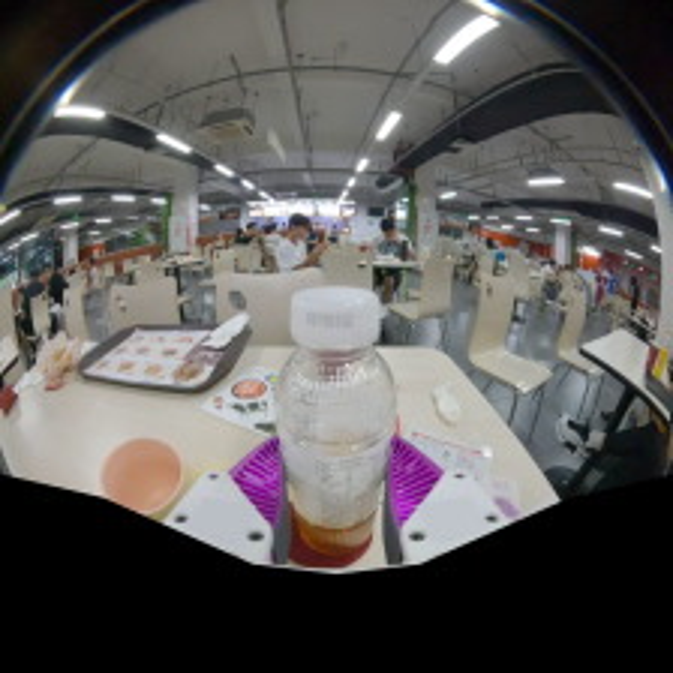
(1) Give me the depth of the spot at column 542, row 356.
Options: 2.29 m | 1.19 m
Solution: 2.29 m
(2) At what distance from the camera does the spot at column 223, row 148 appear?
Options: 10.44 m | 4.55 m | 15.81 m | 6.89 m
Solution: 4.55 m
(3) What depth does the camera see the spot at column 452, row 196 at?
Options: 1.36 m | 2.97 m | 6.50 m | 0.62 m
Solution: 6.50 m
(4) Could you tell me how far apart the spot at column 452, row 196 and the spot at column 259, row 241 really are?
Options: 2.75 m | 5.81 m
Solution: 5.81 m
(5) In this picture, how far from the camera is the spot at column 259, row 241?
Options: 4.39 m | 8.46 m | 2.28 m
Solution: 4.39 m
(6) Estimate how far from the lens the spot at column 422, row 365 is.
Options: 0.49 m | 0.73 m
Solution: 0.49 m
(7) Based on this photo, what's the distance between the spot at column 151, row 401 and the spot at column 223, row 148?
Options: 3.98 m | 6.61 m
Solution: 6.61 m
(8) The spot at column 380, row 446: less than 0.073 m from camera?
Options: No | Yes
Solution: No
